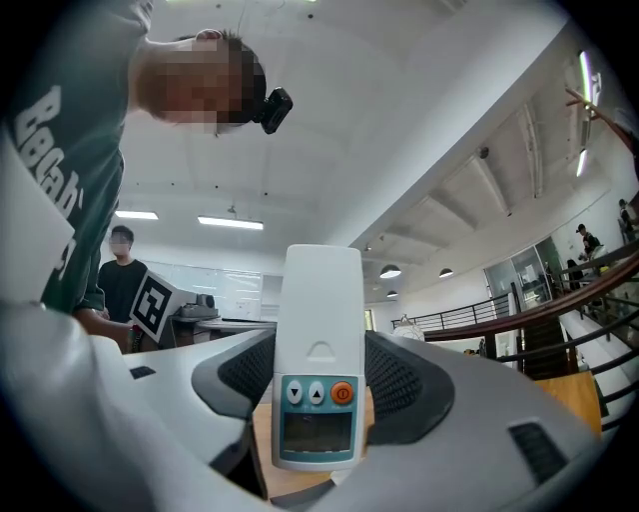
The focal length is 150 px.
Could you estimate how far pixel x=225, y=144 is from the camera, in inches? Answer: Around 78.9 inches.
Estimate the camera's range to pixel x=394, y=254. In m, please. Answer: Around 5.615 meters.
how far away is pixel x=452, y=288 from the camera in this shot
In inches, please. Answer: Its depth is about 191.7 inches.
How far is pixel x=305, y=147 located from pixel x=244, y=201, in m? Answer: The distance is about 1.844 meters.
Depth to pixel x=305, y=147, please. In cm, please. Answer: It's roughly 232.2 centimeters from the lens.
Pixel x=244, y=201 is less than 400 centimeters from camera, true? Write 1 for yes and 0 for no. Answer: 1
